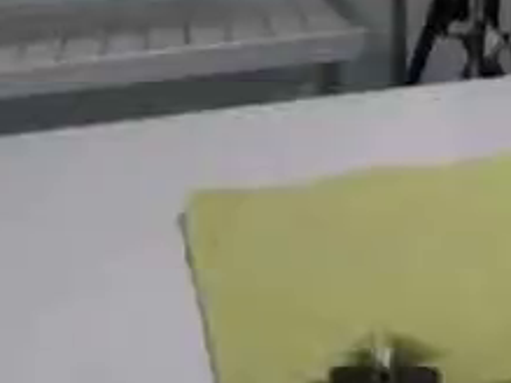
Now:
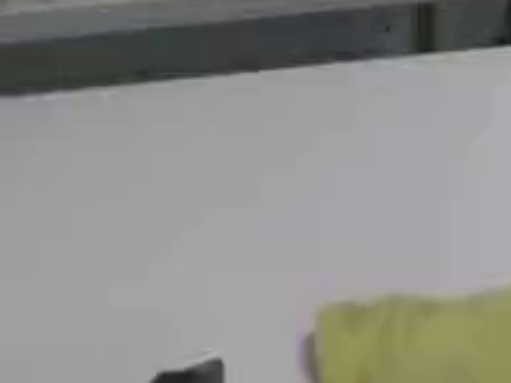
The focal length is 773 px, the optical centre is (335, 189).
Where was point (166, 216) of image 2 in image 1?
[67, 230]
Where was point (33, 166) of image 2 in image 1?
out of view
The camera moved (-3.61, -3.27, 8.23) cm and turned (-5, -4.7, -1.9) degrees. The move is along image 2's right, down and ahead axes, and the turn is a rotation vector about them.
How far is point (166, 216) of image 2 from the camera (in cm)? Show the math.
In image 1: (67, 230)
Lens distortion: small
Without the rotation = (67, 230) rotated by (5, 4.7, 1.9) degrees = (136, 155)
Parallax in y = 155 - 216 = -61 px
Pixels from centre = 155 - 189 = -34 px
Depth = (focal length * move down - pixels from centre * move ahead) / parallax = (773 * (-3.27) - (-34) * 8.23) / (-61) = (-2527.71 - (-279.82)) / (-61) = -2247.89 / (-61) = 36.9 cm
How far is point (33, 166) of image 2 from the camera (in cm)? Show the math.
In image 1: out of view, so can't triangulate
Depth by eye ~ 41.5 cm
